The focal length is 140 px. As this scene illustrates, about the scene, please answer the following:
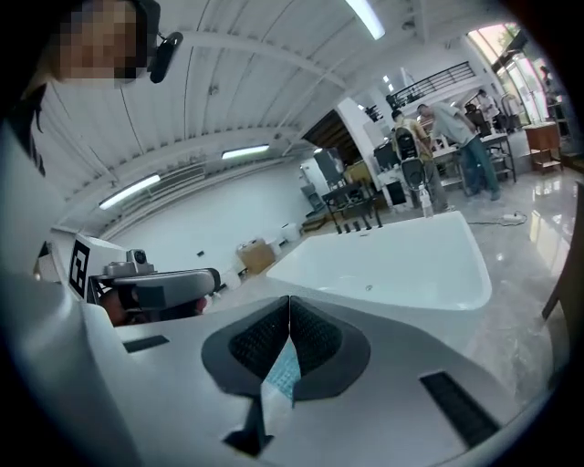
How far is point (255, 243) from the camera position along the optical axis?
3186 millimetres

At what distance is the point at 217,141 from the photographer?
208.7 centimetres

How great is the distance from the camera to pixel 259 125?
2.54 m

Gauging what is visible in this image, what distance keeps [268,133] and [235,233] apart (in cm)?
265.6

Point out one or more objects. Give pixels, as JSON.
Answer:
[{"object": "bath mat", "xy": [285, 373]}]

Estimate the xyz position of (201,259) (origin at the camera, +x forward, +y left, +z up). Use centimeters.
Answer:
(308.0, 230.6, -74.2)

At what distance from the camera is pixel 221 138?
2123 millimetres

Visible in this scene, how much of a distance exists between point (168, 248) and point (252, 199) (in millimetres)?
2640

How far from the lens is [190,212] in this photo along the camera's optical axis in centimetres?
303.3

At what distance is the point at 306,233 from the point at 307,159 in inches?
132.10

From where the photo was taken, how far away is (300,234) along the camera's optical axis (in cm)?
432.7

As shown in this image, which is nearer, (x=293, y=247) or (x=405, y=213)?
(x=405, y=213)

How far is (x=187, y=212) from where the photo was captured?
2998 millimetres

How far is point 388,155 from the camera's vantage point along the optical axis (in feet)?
7.77

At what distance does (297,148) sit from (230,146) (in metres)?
2.56

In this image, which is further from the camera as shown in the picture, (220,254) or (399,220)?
(220,254)

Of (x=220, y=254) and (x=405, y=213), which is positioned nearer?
(x=405, y=213)

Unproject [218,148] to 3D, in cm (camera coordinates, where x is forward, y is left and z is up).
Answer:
(254.9, 161.7, 179.3)
